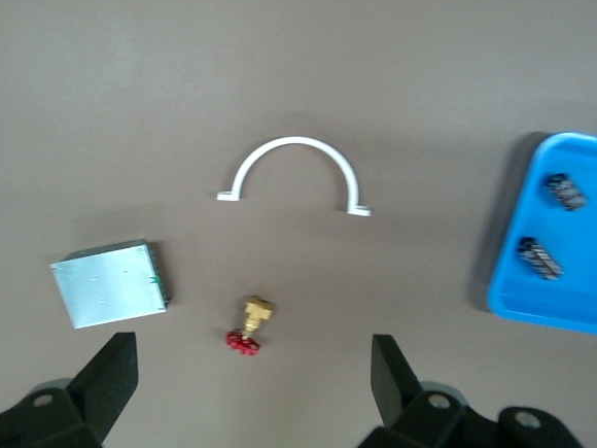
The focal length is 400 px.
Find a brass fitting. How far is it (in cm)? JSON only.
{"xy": [258, 309], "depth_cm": 55.9}
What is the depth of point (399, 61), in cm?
50.3
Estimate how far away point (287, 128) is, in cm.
52.1
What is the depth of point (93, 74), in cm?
50.2
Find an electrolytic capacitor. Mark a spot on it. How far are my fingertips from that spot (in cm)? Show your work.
Where the fingertips would meet: at (254, 356), depth: about 16.4 cm
Electrolytic capacitor: at (530, 251), depth: about 53.7 cm
Forward = object depth - fingertip depth = 53.7 - 16.4 = 37.3 cm
Right of the fingertips: about 35.2 cm
Down from the fingertips: about 0.1 cm
Total distance = sqrt(forward^2 + right^2 + down^2) = sqrt(37.3^2 + 35.2^2 + 0.1^2) = 51.3 cm
